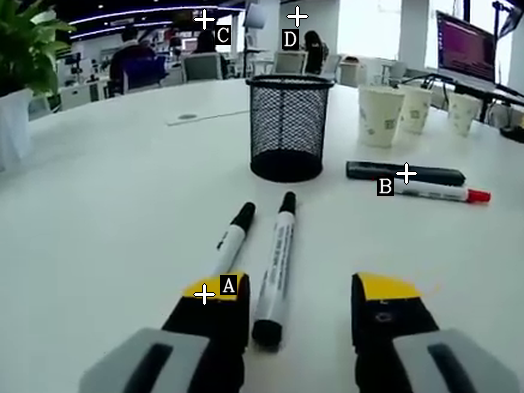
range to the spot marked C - 2.7 m
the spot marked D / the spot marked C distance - 3.5 m
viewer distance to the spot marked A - 0.1 m
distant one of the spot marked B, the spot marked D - The spot marked D
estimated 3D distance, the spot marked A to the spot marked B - 0.2 m
